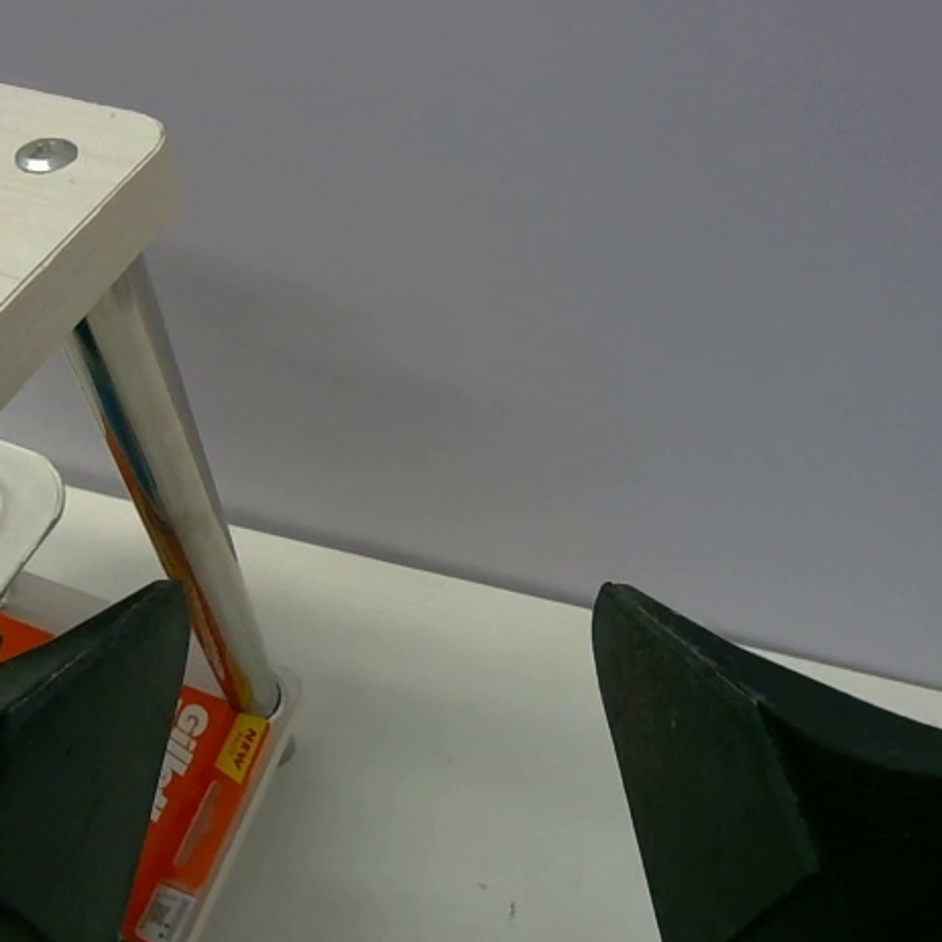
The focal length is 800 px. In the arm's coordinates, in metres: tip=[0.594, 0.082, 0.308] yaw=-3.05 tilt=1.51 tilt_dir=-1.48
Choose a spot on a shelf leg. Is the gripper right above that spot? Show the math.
Shelf leg: at (121, 355)
Going straight down, the gripper lands at: (390, 893)
Offset right in the picture ≈ -0.059 m
Offset up in the picture ≈ 0.061 m
Picture right, in the arm's axes = (cos(yaw), sin(yaw)) = (cos(-3.05), sin(-3.05)) = (-0.996, -0.091)
Picture up, in the arm's axes = (-sin(yaw), cos(yaw)) = (0.091, -0.996)
Move = offset right · picture right + offset up · picture up = -0.059 · (-0.996, -0.091) + 0.061 · (0.091, -0.996) = (0.064, -0.055) m
Target = tip + move = (0.594, 0.082) + (0.064, -0.055) = (0.658, 0.027) m
Distance to move = √(0.064² + (-0.055)²) = 0.084 m
Lined up (within 0.02 m)? 0.084 ≥ 0.02, so no
